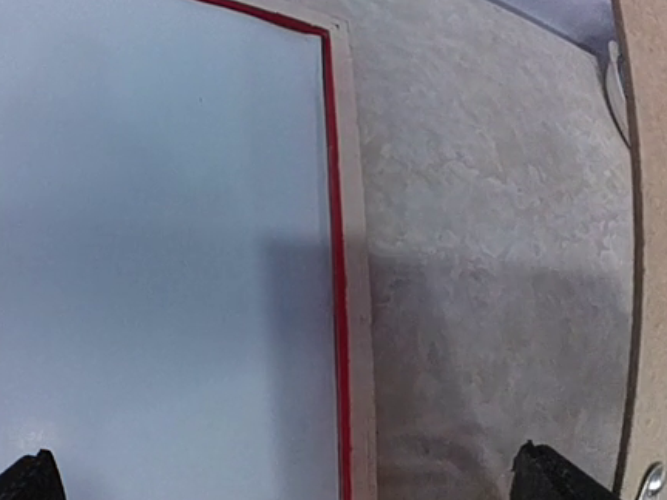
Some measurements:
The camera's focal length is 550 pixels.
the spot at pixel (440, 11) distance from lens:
17.7in
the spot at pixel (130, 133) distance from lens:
10.5in
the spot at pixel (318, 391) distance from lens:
10.8in
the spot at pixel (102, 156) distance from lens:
10.0in
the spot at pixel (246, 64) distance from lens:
12.6in
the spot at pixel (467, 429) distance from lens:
12.3in
